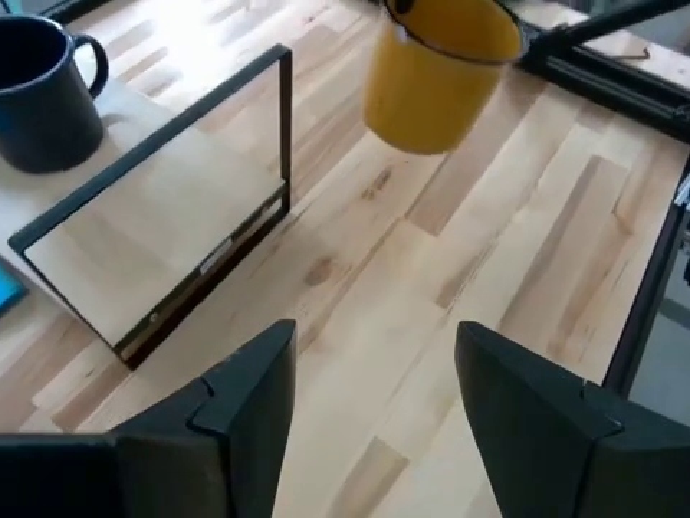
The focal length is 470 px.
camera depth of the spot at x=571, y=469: 0.062 m.
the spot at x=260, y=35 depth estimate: 0.600 m.
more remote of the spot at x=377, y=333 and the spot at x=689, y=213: The spot at x=689, y=213.
